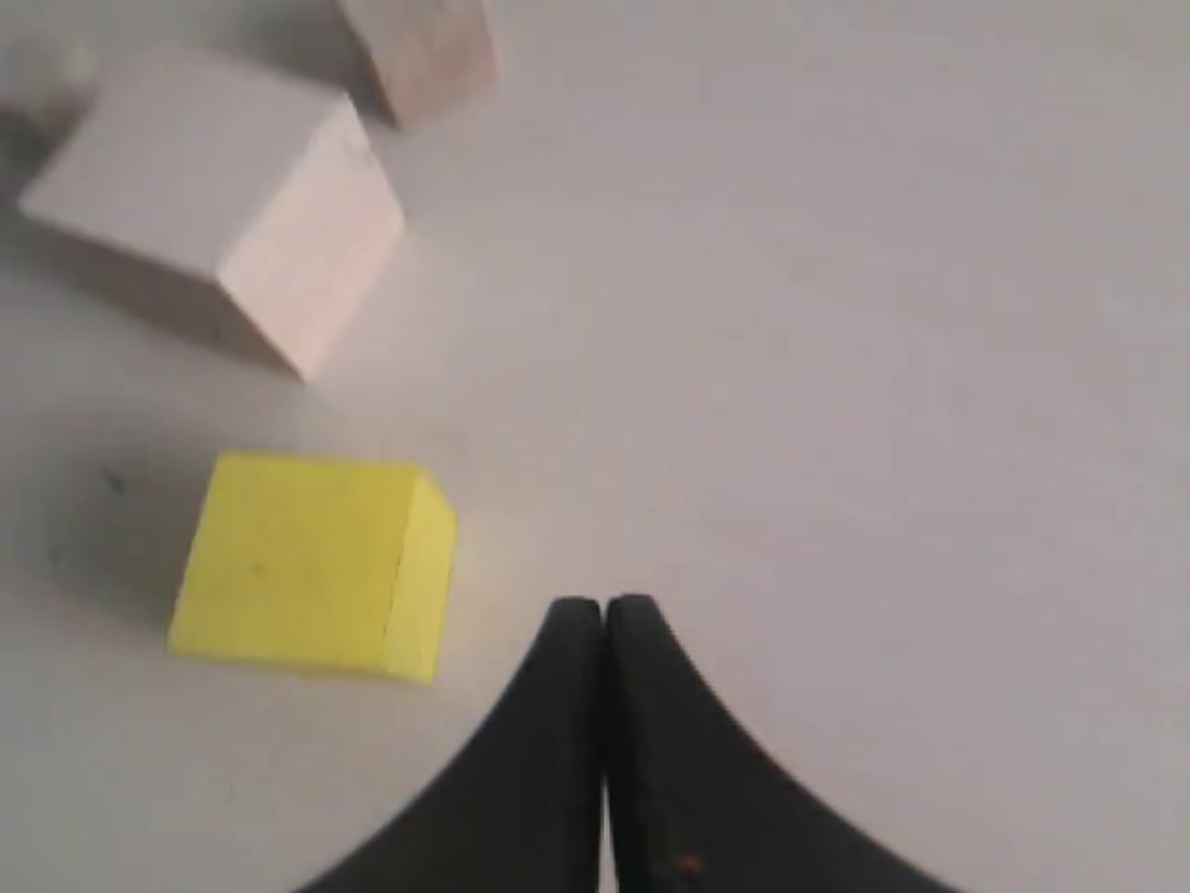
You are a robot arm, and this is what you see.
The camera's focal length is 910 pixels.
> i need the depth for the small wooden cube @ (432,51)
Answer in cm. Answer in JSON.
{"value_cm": 37.2}
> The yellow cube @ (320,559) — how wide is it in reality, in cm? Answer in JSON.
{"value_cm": 7.9}
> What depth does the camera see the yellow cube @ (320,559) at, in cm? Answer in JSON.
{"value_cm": 25.6}
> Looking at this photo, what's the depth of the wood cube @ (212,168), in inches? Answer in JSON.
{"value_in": 11.6}
